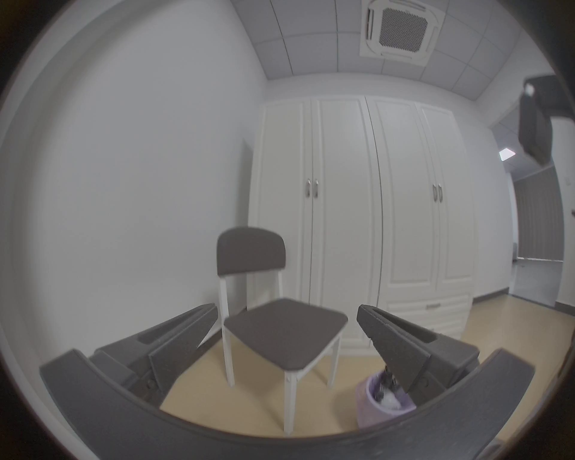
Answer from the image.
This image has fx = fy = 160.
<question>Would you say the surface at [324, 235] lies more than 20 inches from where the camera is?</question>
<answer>Yes</answer>
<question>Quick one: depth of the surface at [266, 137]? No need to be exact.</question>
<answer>Approx. 97 centimeters</answer>
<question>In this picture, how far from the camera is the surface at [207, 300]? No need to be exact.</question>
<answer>Approx. 85 centimeters</answer>
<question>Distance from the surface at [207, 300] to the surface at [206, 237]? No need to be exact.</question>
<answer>Approx. 40 centimeters</answer>
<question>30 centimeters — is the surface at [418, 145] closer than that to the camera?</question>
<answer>No</answer>
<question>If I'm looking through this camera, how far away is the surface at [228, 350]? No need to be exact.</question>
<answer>Approx. 54 centimeters</answer>
